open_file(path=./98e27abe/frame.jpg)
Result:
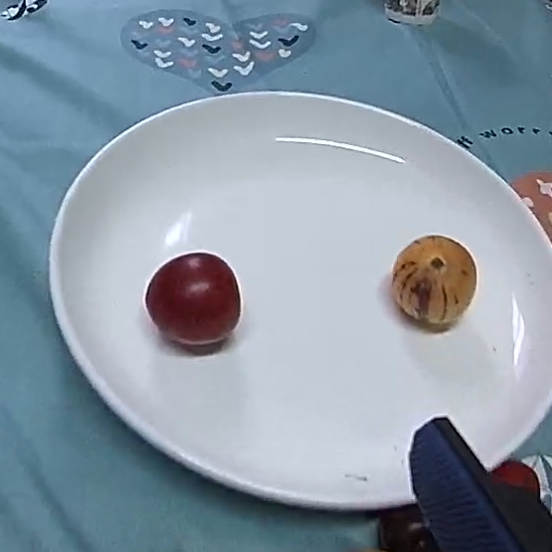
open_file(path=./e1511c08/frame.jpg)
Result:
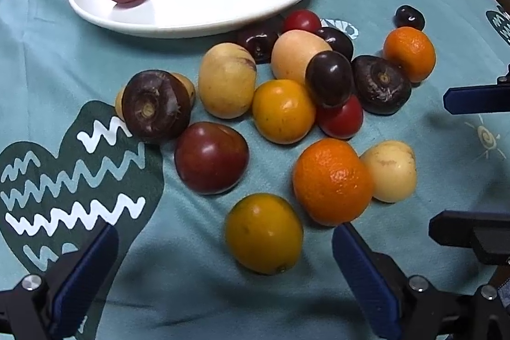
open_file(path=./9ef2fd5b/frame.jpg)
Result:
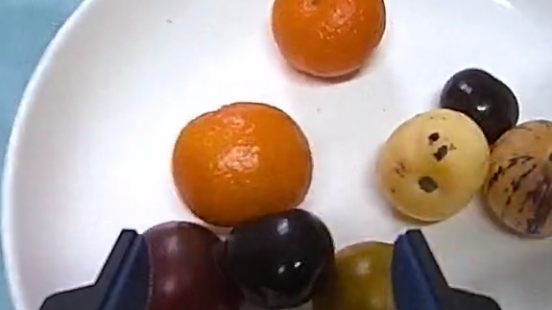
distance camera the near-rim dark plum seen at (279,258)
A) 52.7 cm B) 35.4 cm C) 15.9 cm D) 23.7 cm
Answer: C
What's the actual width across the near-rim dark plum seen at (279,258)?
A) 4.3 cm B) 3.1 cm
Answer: B
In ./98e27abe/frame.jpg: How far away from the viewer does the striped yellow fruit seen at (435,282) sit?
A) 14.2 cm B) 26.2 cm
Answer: B
